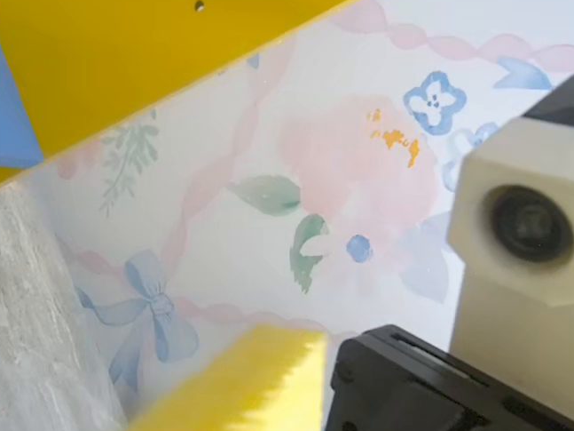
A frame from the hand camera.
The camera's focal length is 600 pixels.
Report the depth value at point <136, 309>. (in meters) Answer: 0.757 meters.
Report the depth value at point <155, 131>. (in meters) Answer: 0.752 meters.
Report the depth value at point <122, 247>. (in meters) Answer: 0.756 meters.
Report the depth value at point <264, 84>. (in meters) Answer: 0.746 meters.
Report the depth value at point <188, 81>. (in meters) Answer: 0.370 meters.
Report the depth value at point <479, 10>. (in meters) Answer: 0.733 meters.
